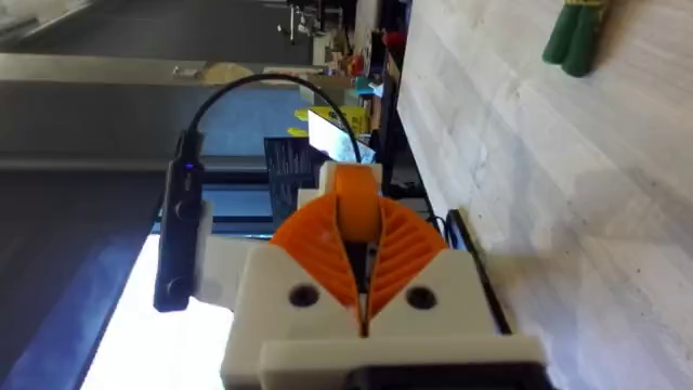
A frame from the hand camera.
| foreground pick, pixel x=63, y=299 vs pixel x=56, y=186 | Pixel x=63, y=299 |
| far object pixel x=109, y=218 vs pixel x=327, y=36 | Pixel x=327, y=36 |
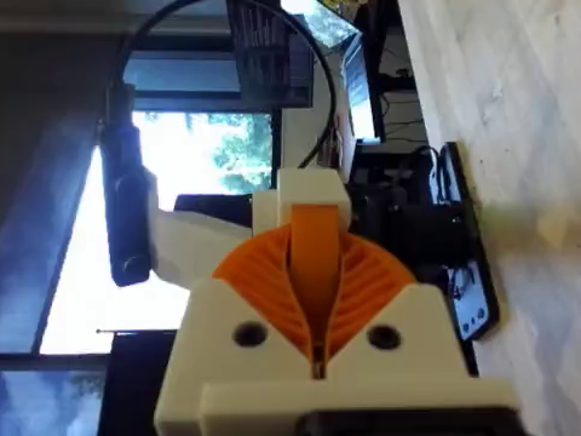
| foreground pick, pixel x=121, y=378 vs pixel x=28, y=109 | Pixel x=121, y=378 |
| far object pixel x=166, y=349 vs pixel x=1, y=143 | Pixel x=1, y=143 |
